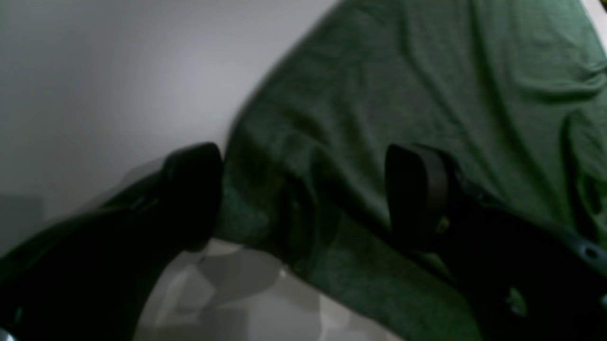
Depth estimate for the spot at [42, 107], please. 9.2 centimeters
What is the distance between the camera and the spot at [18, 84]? 8.9 centimeters
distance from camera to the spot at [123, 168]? 9.8 centimeters
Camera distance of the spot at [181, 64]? 10.9 centimeters
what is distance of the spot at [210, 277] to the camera 10.5 centimeters
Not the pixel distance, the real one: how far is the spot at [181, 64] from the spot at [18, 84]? 5.5 centimeters
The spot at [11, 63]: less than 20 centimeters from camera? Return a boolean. True
